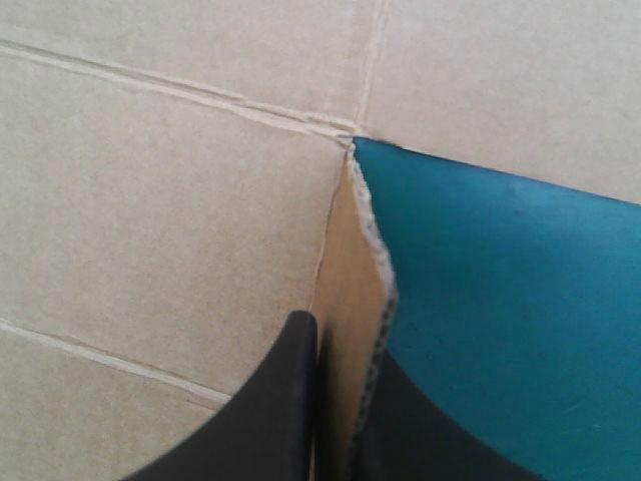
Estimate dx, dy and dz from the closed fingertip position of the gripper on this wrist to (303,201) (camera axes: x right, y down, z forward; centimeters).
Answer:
(-0.6, -3.7, 3.2)

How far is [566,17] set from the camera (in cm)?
12.9

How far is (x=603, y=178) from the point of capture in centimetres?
13.7

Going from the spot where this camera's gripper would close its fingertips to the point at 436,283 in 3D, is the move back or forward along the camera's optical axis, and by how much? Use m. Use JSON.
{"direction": "forward", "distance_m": 0.031}

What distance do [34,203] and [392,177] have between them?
0.124 metres

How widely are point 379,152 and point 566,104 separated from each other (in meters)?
0.051

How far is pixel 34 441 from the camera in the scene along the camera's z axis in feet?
0.655

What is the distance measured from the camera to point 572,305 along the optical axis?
147mm

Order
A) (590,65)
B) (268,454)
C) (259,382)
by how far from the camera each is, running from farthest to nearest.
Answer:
(590,65) → (259,382) → (268,454)

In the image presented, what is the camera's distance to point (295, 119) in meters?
0.149

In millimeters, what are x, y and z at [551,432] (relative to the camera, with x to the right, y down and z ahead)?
(73, 68, 158)

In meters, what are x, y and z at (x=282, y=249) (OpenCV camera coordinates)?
(-0.012, 0.010, 0.160)

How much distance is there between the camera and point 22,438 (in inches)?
7.90

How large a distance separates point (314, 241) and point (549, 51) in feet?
0.277

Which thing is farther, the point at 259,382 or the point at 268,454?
the point at 259,382

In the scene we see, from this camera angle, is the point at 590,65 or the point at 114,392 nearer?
the point at 590,65

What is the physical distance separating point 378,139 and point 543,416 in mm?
102

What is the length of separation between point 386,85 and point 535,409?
0.111 meters

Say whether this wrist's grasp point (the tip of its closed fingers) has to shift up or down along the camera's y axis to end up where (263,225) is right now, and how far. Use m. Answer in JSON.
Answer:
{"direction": "up", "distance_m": 0.029}

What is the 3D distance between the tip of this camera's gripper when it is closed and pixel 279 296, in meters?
0.045

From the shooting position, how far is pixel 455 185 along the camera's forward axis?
0.478 feet

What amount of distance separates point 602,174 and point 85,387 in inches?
7.45

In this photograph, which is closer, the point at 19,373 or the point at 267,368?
the point at 267,368

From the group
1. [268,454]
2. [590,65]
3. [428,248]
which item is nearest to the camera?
[268,454]

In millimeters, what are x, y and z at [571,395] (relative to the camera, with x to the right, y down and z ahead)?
(78, 55, 154)

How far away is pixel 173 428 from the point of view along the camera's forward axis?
185 mm

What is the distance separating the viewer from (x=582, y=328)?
0.487 feet
